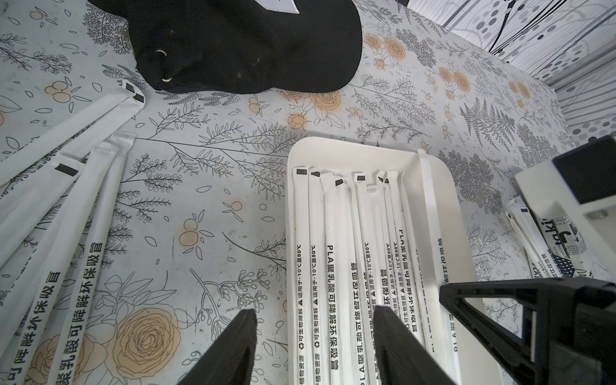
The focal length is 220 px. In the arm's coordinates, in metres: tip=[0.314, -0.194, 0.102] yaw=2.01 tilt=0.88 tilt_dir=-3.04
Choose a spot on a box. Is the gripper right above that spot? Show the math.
Box: pixel (352, 269)
Spot straight below the gripper: (270, 298)
Error right in the image ≈ 0.071 m
Error up in the image ≈ 0.021 m
Image right, in the arm's axes = (cos(yaw), sin(yaw)) = (cos(2.01), sin(2.01)) = (-0.425, 0.905)
Image up, in the arm's axes = (-sin(yaw), cos(yaw)) = (-0.905, -0.425)
Move = error right × image right + error up × image up = 0.071 × (-0.425, 0.905) + 0.021 × (-0.905, -0.425) = (-0.049, 0.055) m
New position = tip + move = (0.314, -0.194) + (-0.049, 0.055) = (0.265, -0.139) m
Length of the move = √((-0.049)² + 0.055²) = 0.074 m
Lined up (within 0.02 m)? 0.074 ≥ 0.02, so no
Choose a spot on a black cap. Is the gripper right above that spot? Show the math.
Black cap: pixel (249, 43)
Spot straight below the gripper: (270, 298)
Error right in the image ≈ -0.038 m
Error up in the image ≈ 0.189 m
Image right, in the arm's axes = (cos(yaw), sin(yaw)) = (cos(2.01), sin(2.01)) = (-0.425, 0.905)
Image up, in the arm's axes = (-sin(yaw), cos(yaw)) = (-0.905, -0.425)
Move = error right × image right + error up × image up = -0.038 × (-0.425, 0.905) + 0.189 × (-0.905, -0.425) = (-0.155, -0.115) m
New position = tip + move = (0.314, -0.194) + (-0.155, -0.115) = (0.159, -0.309) m
Length of the move = √((-0.155)² + (-0.115)²) = 0.193 m
Lined up (within 0.02 m)? 0.193 ≥ 0.02, so no
